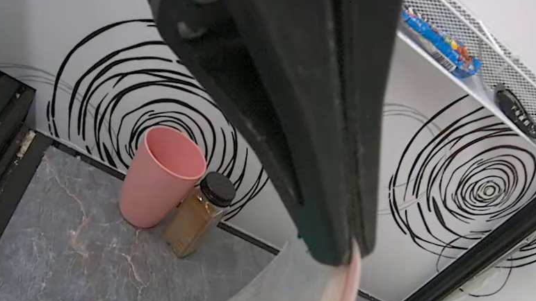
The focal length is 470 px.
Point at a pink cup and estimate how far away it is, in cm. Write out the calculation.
Location: (157, 175)
Opposite edges: (121, 213), (188, 138)
Size in pixels = √((188 - 121)² + (213 - 138)²) = 101 px
Physical size ≈ 11.8 cm
Depth = focal length × physical size / size in pixels = 470 × 11.8 / 101 = 54.9 cm
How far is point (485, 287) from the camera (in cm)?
83.4
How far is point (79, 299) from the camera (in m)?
0.474
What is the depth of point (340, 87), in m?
0.092
